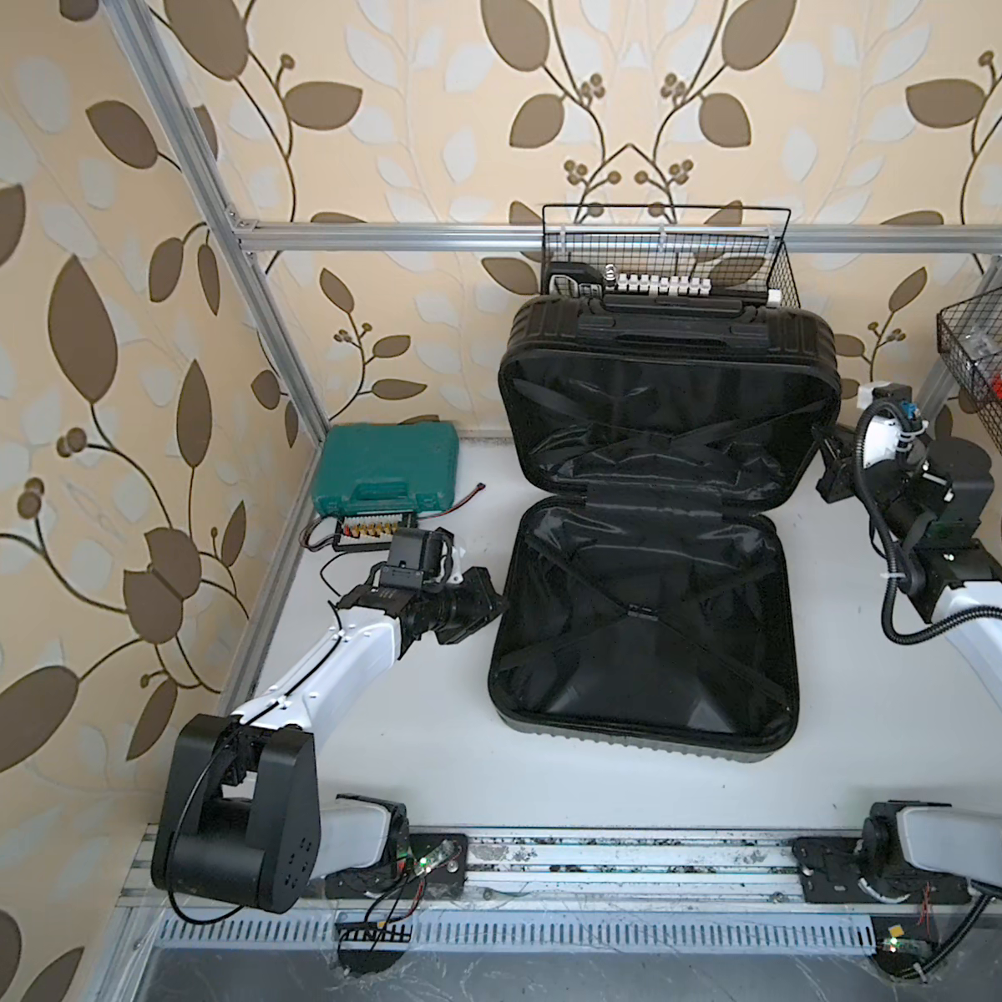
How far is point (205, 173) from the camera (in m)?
0.865
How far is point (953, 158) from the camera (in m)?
0.865
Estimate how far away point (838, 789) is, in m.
0.823
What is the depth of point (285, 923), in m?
0.724
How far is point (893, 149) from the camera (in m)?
0.854
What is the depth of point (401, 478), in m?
1.103
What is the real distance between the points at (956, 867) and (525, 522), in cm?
67.7
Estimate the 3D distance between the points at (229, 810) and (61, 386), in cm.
50.9
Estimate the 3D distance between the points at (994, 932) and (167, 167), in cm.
141.7
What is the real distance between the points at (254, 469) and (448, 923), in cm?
75.7
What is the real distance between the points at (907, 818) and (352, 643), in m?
0.592
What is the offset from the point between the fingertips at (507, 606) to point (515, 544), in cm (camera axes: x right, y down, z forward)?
0.5, -8.3, 6.8
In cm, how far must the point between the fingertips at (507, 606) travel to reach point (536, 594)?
12.1
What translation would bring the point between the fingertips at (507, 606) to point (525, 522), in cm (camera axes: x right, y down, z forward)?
1.7, -11.6, 11.0
